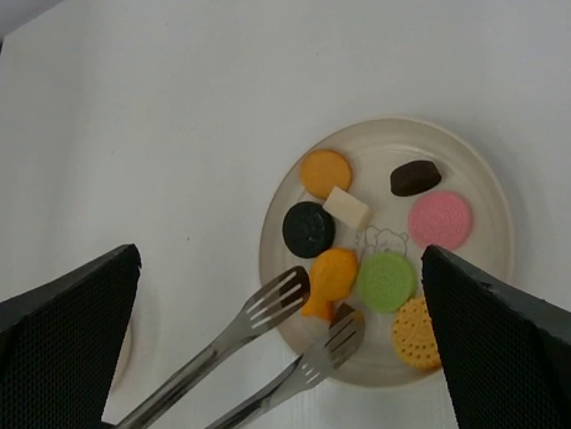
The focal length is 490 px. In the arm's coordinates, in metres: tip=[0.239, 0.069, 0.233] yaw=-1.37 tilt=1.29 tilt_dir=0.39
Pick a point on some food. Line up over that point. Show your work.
Food: pixel (387, 281)
Spot straight below the gripper: (464, 313)
Error right in the picture ≈ -0.048 m
Error up in the picture ≈ 0.024 m
Picture right, in the arm's axes = (cos(yaw), sin(yaw)) = (cos(-1.37), sin(-1.37)) = (0.199, -0.980)
Picture up, in the arm's axes = (-sin(yaw), cos(yaw)) = (0.980, 0.199)
Move = error right × picture right + error up × picture up = -0.048 × (0.199, -0.980) + 0.024 × (0.980, 0.199) = (0.014, 0.052) m
New position = tip + move = (0.239, 0.069) + (0.014, 0.052) = (0.253, 0.121) m
Length of the move = √(0.014² + 0.052²) = 0.054 m
Lined up before moving (within 0.02 m)? 0.054 ≥ 0.02, so no
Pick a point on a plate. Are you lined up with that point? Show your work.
Plate: pixel (487, 173)
Spot straight below the gripper: (464, 313)
Error right in the picture ≈ 0.032 m
Error up in the picture ≈ 0.086 m
Picture right, in the arm's axes = (cos(yaw), sin(yaw)) = (cos(-1.37), sin(-1.37)) = (0.199, -0.980)
Picture up, in the arm's axes = (-sin(yaw), cos(yaw)) = (0.980, 0.199)
Move = error right × picture right + error up × picture up = 0.032 × (0.199, -0.980) + 0.086 × (0.980, 0.199) = (0.091, -0.014) m
New position = tip + move = (0.239, 0.069) + (0.091, -0.014) = (0.330, 0.055) m
Length of the move = √(0.091² + (-0.014)²) = 0.092 m
Lined up (within 0.02 m)? 0.092 ≥ 0.02, so no
